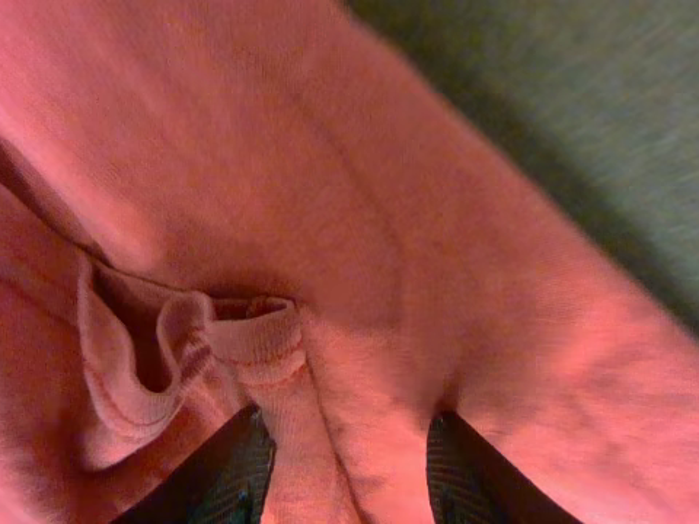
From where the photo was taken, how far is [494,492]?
61 mm

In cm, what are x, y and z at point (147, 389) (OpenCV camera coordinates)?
(-4.0, 2.6, 9.4)

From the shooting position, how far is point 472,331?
0.087m

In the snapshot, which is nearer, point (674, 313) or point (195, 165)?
point (195, 165)

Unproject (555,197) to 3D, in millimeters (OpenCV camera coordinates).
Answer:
(44, -14, 102)

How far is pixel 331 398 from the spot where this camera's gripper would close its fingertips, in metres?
0.008

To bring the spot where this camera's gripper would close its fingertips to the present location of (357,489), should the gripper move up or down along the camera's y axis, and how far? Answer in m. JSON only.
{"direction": "down", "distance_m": 0.019}

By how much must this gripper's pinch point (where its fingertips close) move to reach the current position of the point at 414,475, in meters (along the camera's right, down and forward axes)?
(0.016, 0.013, 0.011)

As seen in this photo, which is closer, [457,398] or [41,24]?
[41,24]

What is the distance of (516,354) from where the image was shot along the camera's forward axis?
0.088m

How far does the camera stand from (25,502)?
92 mm

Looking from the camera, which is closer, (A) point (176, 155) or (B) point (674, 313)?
(A) point (176, 155)

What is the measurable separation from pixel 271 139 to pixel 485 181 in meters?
0.036

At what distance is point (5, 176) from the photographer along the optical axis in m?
0.087

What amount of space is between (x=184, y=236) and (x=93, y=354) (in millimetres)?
32

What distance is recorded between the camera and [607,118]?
0.096m

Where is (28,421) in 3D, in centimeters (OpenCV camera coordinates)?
(-6.3, 3.1, 9.1)

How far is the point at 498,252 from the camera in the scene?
0.269 ft

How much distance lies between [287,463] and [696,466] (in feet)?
0.274

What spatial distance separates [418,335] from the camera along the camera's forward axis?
89 millimetres

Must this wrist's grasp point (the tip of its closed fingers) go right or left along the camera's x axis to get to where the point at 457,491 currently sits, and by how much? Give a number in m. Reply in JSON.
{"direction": "right", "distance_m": 0.019}

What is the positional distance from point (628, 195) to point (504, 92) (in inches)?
1.39

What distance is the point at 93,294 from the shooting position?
9.1 cm

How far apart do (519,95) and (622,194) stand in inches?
1.23
